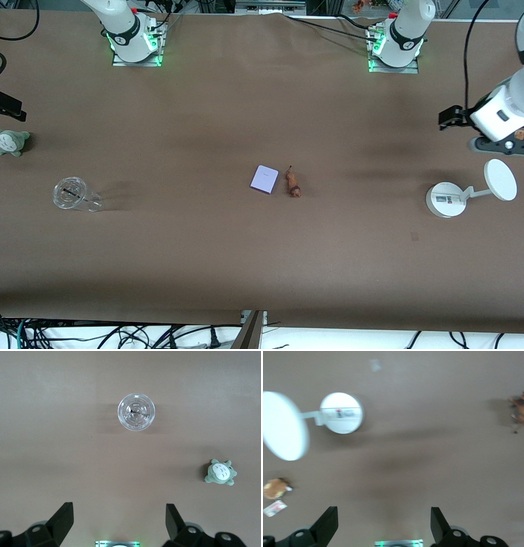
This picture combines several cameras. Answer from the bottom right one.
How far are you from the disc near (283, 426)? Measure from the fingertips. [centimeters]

22.5 cm in a straight line.

